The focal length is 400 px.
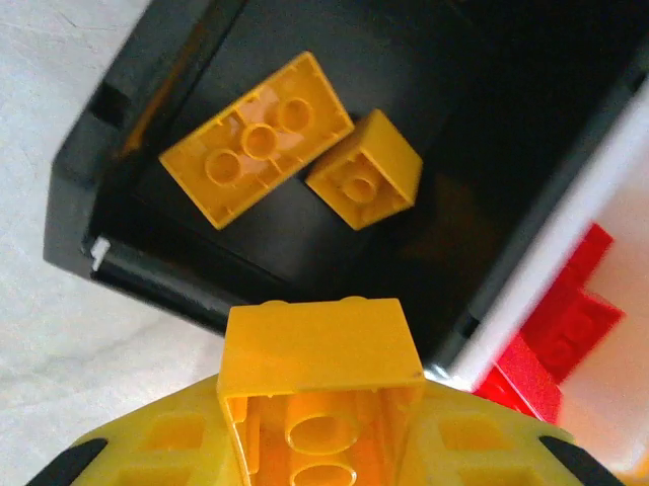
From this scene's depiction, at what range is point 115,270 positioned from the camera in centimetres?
12.4

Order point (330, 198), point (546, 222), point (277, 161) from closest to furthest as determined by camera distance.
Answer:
1. point (546, 222)
2. point (277, 161)
3. point (330, 198)

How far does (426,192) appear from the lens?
0.169 meters

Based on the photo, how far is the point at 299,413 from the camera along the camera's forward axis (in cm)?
7.9

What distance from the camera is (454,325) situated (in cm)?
12.4

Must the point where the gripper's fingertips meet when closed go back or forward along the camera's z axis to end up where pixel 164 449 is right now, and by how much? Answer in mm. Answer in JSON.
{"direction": "back", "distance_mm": 26}

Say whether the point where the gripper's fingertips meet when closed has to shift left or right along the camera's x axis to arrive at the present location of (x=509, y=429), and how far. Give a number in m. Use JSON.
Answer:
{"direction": "right", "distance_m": 0.030}

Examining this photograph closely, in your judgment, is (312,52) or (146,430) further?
(312,52)

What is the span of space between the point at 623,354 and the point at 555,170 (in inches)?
5.01

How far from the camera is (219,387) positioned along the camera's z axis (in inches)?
2.60

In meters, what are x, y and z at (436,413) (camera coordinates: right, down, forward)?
(0.021, 0.030, 0.070)

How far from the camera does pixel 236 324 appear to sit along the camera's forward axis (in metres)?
0.079

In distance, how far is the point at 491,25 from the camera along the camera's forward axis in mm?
169

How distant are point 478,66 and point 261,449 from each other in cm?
17.8

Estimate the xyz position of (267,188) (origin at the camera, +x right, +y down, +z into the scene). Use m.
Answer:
(-0.019, -0.020, 0.146)

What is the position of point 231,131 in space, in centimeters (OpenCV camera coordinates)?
(-3.0, -4.0, 13.9)

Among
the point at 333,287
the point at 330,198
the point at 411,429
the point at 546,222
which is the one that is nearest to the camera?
the point at 411,429

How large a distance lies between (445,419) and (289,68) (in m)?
0.119

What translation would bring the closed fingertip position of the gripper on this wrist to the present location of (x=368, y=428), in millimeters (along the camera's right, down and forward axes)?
(10, 4, -10)

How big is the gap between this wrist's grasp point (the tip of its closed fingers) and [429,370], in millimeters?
47

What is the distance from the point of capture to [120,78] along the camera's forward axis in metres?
0.078

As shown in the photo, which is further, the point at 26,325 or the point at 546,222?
the point at 26,325

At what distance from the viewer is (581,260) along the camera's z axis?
203mm

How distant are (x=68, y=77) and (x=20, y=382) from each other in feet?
0.405

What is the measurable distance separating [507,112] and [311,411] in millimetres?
131

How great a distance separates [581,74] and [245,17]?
0.119 m

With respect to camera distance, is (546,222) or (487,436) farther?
(546,222)
